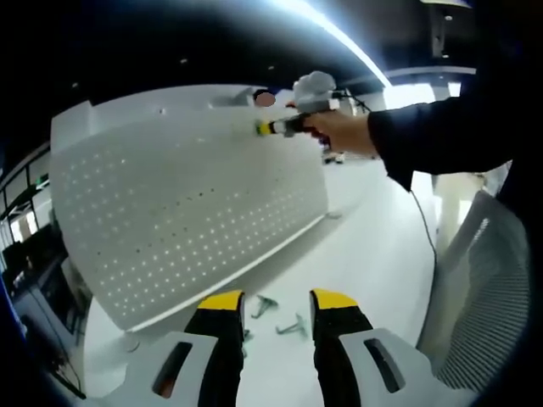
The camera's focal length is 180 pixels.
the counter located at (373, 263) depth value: 32 cm
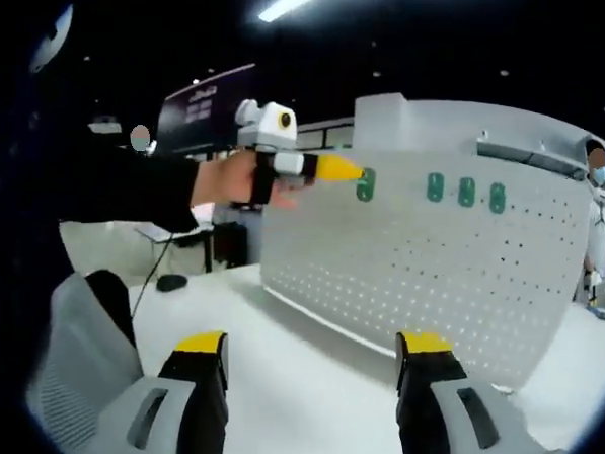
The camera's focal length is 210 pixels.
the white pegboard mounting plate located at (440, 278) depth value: 28 cm
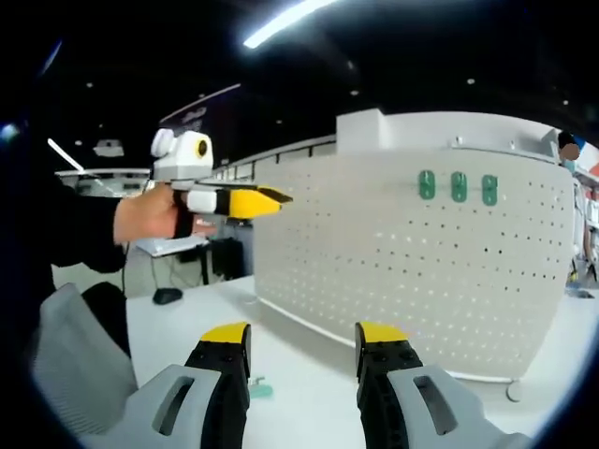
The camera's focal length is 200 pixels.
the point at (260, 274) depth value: 52 cm
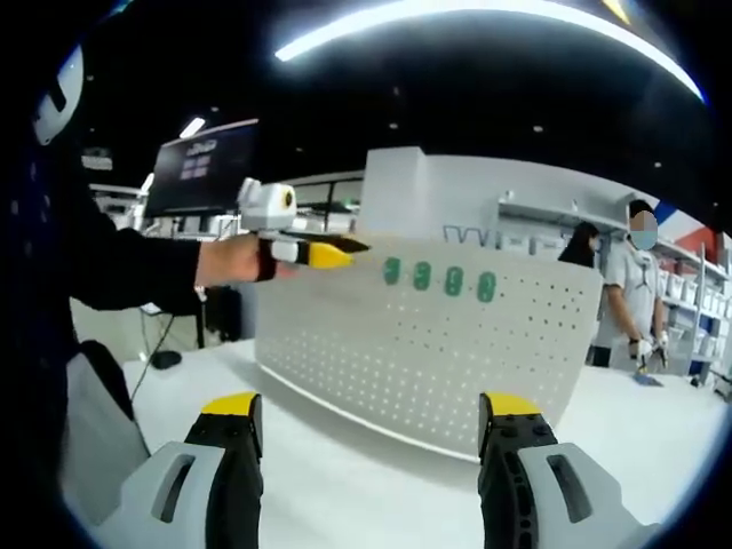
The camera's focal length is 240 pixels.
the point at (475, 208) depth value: 251 cm
